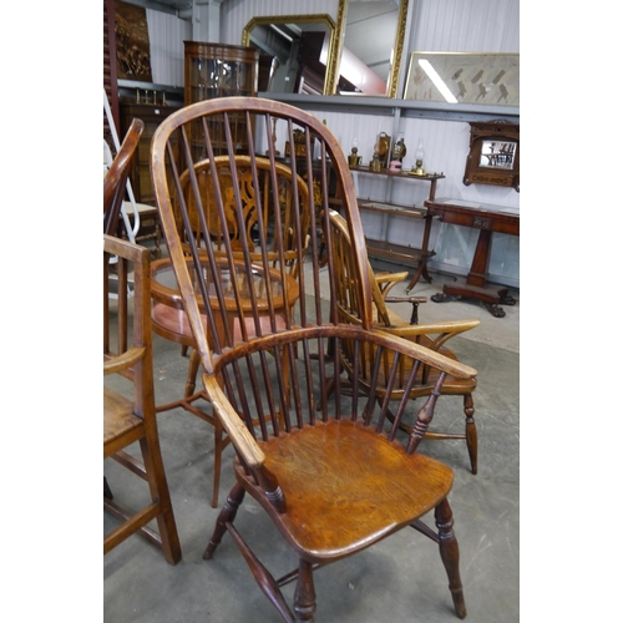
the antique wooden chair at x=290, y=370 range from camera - 1.4 m
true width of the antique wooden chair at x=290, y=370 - 0.5 m
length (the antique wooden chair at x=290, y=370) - 1.1 m
